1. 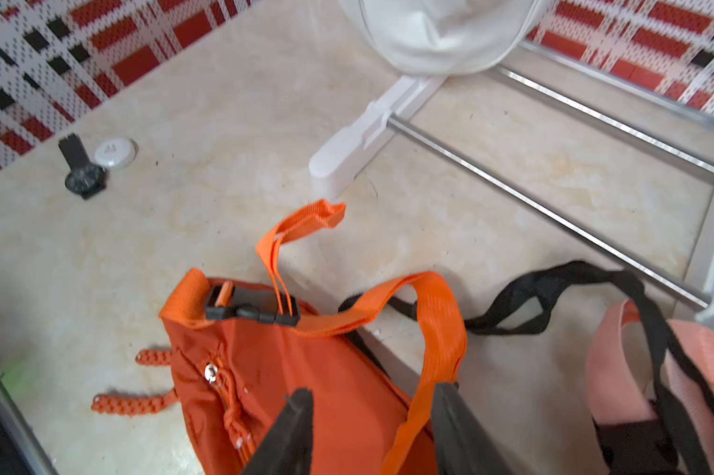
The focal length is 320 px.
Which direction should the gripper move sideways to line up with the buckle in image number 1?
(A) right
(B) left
(A) right
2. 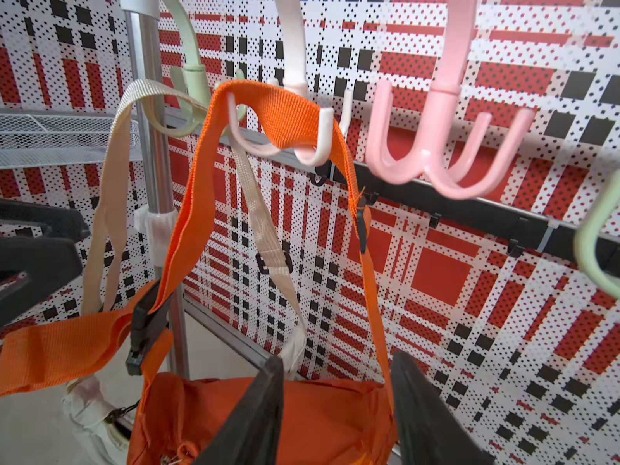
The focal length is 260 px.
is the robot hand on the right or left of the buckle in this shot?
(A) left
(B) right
(B) right
